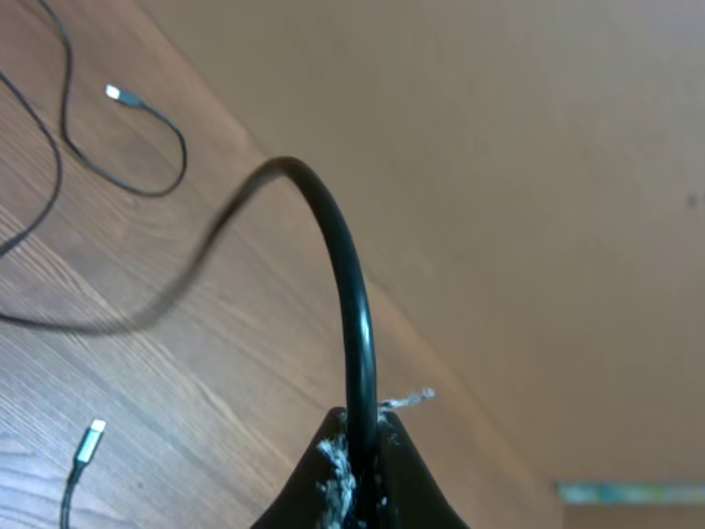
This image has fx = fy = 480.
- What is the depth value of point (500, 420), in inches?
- 42.0 in
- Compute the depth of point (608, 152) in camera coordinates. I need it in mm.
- 617 mm
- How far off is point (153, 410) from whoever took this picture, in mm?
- 558 mm
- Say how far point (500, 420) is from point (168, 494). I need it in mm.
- 761 mm
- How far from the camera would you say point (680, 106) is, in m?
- 0.553 m
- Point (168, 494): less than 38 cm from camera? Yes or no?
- no
